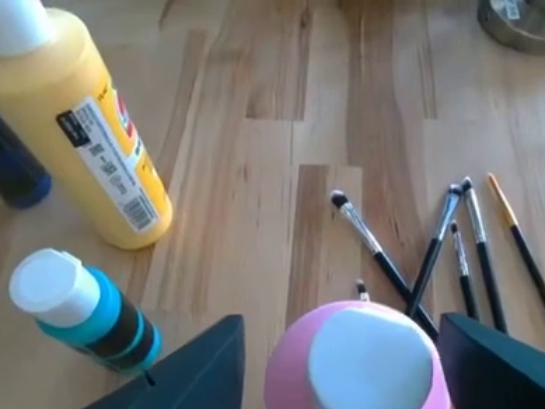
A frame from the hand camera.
camera depth of the pink bottle @ <356, 390> ... 3.7 inches
fingertip distance (the white cap @ <53, 287>) ... 4.9 inches
